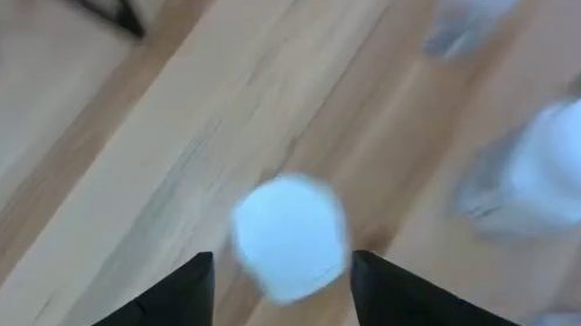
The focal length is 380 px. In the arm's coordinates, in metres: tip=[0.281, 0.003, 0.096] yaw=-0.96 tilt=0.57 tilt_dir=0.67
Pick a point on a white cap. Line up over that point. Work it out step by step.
White cap: at (292, 241)
Where the gripper would land: (278, 273)
Offset right in the picture ≈ 0.005 m
Offset up in the picture ≈ 0.011 m
Picture right, in the arm's axes = (cos(yaw), sin(yaw)) = (cos(-0.96), sin(-0.96)) = (0.574, -0.819)
Picture up, in the arm's axes = (-sin(yaw), cos(yaw)) = (0.819, 0.574)
Move = offset right * picture right + offset up * picture up = 0.005 * (0.574, -0.819) + 0.011 * (0.819, 0.574) = (0.012, 0.002) m
New position = tip + move = (0.281, 0.003) + (0.012, 0.002) = (0.293, 0.005) m
Length of the move = sqrt(0.012^2 + 0.002^2) = 0.012 m
Already lined up (within 0.02 m)? 0.012 < 0.02, so yes
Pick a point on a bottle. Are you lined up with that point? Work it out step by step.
Bottle: at (540, 183)
Where the gripper would land: (278, 273)
Offset right in the picture ≈ 0.107 m
Offset up in the picture ≈ 0.036 m
Picture right, in the arm's axes = (cos(yaw), sin(yaw)) = (cos(-0.96), sin(-0.96)) = (0.574, -0.819)
Picture up, in the arm's axes = (-sin(yaw), cos(yaw)) = (0.819, 0.574)
Move = offset right * picture right + offset up * picture up = 0.107 * (0.574, -0.819) + 0.036 * (0.819, 0.574) = (0.091, -0.067) m
New position = tip + move = (0.281, 0.003) + (0.091, -0.067) = (0.372, -0.064) m
Length of the move = sqrt(0.091^2 + (-0.067)^2) = 0.113 m
Lined up (within 0.02 m)? 0.113 >= 0.02, so no
